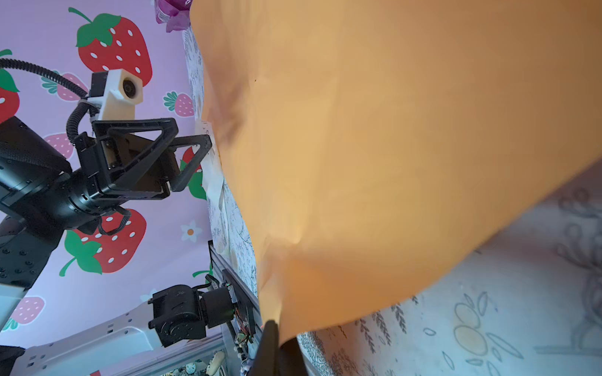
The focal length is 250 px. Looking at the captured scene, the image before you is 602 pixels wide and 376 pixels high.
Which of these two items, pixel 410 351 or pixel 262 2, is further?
pixel 262 2

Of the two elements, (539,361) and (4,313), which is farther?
(4,313)

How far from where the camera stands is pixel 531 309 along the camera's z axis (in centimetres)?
9.1

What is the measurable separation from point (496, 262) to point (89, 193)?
12.19 inches

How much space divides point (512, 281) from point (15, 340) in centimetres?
92.9

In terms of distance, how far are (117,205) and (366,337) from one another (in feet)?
0.89

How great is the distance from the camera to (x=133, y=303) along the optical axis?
65.9 cm

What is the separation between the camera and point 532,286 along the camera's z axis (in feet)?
0.29

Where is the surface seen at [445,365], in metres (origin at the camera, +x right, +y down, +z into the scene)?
(0.067, 0.078, 0.121)

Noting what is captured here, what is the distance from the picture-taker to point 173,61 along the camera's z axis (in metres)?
0.71

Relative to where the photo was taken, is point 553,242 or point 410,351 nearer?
point 553,242

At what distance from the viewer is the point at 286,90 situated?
0.18 meters

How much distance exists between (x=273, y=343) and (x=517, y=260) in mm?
87

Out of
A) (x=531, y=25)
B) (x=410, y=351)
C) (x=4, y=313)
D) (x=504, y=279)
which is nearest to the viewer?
(x=531, y=25)

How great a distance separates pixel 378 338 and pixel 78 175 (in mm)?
296

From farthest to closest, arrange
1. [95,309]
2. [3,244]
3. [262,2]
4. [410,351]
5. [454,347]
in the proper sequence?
1. [95,309]
2. [3,244]
3. [262,2]
4. [410,351]
5. [454,347]

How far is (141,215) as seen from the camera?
67.0cm

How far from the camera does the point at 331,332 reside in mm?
205

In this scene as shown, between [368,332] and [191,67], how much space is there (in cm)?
67.2

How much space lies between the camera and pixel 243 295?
0.43 m

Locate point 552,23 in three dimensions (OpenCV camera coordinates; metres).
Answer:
(0.062, -0.038, 0.069)

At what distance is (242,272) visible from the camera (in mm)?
446

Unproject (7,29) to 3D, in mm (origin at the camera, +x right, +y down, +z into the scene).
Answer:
(-691, -350, 536)
